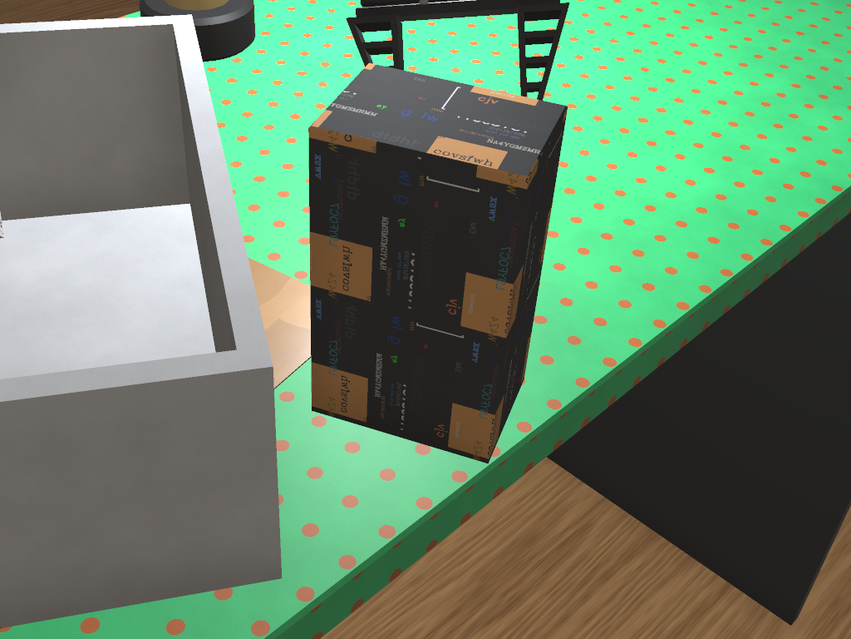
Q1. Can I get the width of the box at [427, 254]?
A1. 11.0 cm

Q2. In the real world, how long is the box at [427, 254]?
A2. 17.0 cm

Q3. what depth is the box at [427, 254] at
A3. 44.3 cm

